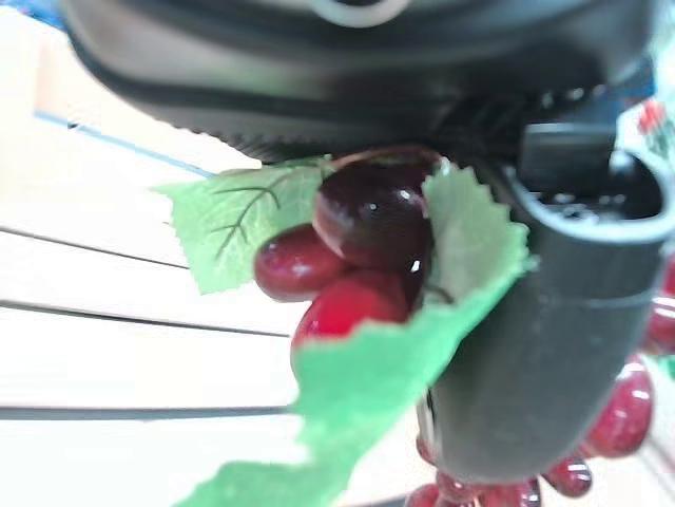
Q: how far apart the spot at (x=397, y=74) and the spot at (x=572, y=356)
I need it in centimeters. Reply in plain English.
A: About 4.9 centimetres.
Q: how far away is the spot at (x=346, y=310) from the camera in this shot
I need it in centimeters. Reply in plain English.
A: Close to 6.1 centimetres.
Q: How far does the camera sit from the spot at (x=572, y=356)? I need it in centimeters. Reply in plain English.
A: Around 4.8 centimetres.
